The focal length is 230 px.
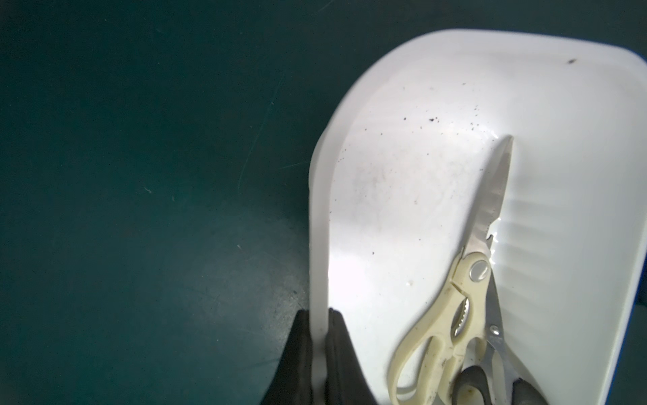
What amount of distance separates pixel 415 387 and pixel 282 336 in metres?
0.108

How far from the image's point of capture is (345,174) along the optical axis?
14.5 centimetres

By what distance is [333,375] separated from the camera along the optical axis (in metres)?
0.065

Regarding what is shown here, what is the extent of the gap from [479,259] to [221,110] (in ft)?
0.682

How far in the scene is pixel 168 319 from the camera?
0.167 metres

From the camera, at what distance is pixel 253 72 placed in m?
0.160

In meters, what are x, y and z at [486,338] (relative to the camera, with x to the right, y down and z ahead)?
(0.121, 0.097, 0.166)

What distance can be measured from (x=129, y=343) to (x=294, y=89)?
0.212 metres

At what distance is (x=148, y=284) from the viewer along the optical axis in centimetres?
16.4

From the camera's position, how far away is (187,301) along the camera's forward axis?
6.59 inches

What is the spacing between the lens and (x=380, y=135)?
0.141 m

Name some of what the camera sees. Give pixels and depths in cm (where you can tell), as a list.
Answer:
- cream shears [455, 307]: 16.1 cm
- storage box [403, 105]

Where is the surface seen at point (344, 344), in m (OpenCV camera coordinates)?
(0.008, 0.045, 0.074)

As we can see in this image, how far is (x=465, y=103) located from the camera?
0.131 metres

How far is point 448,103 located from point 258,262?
159mm
